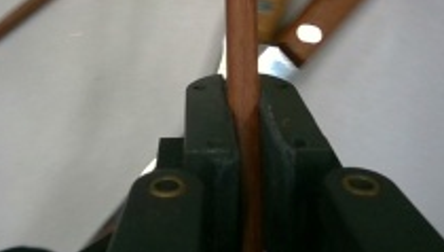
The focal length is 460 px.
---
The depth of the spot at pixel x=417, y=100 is 16.3 centimeters.
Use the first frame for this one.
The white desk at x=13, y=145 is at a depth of 15.4 centimeters.
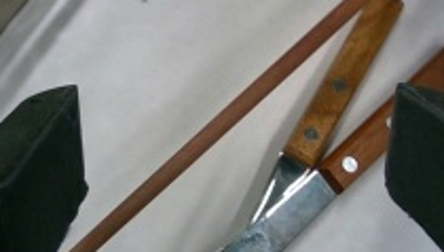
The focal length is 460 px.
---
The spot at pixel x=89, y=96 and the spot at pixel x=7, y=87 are 3.6 centimeters apart.
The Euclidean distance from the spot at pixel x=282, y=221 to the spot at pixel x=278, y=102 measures 5.3 centimeters.
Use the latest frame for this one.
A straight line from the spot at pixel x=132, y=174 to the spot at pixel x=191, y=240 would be 3.5 centimeters long.
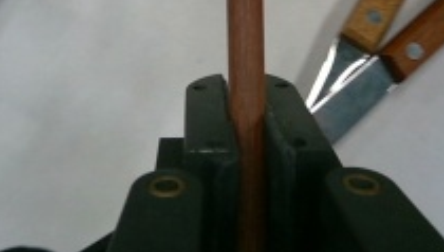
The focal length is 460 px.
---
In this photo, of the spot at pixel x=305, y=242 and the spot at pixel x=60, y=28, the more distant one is the spot at pixel x=60, y=28.
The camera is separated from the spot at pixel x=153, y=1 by 16.3 centimeters.
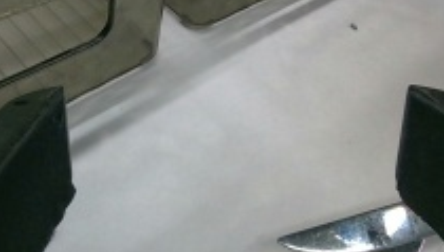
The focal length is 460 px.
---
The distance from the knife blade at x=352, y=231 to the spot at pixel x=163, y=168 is 7.7 centimeters.
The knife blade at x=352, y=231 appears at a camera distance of 18.1 centimeters.
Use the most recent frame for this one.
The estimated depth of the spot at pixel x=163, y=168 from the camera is 19.0 centimeters.
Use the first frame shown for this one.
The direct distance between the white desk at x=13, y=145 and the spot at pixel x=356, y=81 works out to 12.0 centimeters.
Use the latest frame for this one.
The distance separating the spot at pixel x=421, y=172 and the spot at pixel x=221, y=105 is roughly 13.0 centimeters.
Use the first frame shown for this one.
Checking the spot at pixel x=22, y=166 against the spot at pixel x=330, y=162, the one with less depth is the spot at pixel x=330, y=162.
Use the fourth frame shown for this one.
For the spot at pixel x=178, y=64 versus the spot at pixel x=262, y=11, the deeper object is the spot at pixel x=262, y=11.
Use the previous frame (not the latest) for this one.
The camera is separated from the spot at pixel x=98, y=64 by 15.8 centimeters.
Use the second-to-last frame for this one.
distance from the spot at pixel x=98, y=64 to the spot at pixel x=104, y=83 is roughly 0.7 centimeters
